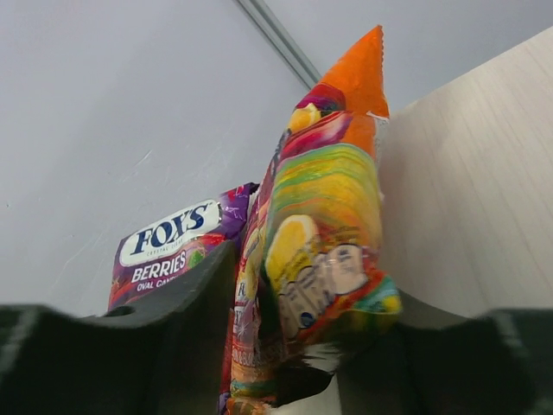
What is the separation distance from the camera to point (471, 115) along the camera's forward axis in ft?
0.566

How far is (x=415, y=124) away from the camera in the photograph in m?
0.195

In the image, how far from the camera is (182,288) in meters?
0.091

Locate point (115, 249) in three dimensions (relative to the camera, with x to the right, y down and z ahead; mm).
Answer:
(-286, 69, 583)

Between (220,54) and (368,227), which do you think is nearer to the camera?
(368,227)

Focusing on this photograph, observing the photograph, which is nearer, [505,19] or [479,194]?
[479,194]

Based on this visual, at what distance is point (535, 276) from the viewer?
0.118 meters

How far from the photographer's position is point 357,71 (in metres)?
0.119

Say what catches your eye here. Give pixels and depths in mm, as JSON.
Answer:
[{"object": "red-orange candy bag", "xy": [324, 216], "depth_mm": 90}, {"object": "purple candy bag", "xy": [173, 238], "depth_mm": 229}]

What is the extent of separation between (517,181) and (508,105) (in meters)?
0.046

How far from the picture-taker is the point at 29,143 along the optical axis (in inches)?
18.94

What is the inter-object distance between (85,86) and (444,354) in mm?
588

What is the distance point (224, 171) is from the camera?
656mm

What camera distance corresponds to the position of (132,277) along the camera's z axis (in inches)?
9.08

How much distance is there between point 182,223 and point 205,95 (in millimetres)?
432

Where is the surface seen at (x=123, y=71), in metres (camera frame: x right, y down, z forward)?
(-0.245, -0.215, 0.521)

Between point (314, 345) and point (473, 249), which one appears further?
point (473, 249)

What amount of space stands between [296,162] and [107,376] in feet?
0.250
